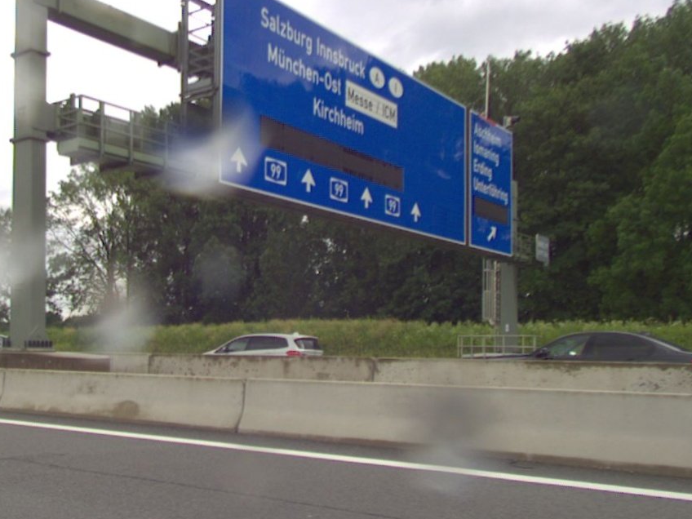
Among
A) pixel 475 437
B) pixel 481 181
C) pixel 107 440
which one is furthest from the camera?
pixel 481 181

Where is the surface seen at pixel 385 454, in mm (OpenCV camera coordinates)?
(477, 2364, 10268)

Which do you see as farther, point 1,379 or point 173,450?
point 1,379

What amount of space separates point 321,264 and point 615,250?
25.7 m

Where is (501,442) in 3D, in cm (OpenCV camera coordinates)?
(178, 210, 1002)

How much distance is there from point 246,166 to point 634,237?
47263 millimetres

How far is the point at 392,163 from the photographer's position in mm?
30308

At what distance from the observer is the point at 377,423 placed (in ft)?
35.8

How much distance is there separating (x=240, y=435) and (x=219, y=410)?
0.67m

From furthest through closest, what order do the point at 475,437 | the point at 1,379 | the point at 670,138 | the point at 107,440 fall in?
the point at 670,138
the point at 1,379
the point at 107,440
the point at 475,437

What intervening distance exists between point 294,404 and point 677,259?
61.0 meters

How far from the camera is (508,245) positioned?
39.9 metres

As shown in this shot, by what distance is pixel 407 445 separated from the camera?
10509 millimetres

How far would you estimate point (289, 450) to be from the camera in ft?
34.6

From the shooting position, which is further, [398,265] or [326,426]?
[398,265]

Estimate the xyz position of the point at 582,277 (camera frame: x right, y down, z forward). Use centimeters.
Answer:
(1909, 164, 7344)

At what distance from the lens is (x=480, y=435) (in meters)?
10.2

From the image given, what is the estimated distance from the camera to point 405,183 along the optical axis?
3109cm

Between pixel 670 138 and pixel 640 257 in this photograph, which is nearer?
pixel 640 257

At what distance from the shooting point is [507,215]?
4001 centimetres

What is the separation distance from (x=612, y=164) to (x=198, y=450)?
222 ft

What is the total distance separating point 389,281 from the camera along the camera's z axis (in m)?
78.9

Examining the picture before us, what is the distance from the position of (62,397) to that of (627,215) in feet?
187
